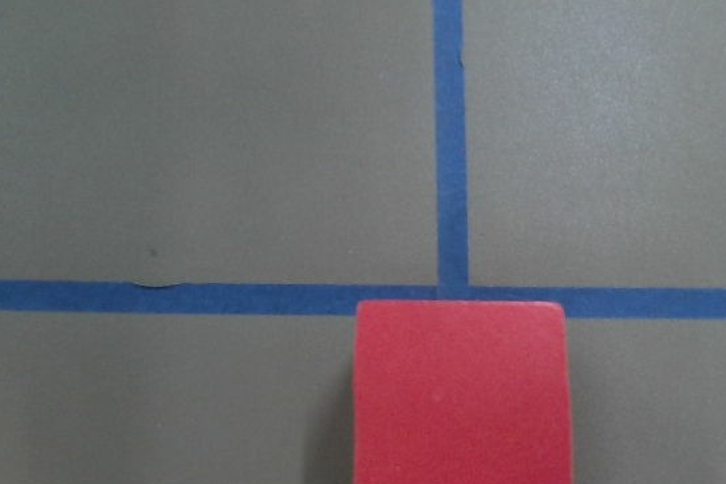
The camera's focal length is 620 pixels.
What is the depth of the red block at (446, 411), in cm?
14.5
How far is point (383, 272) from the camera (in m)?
0.20
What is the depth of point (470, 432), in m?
0.14
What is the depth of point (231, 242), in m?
0.20
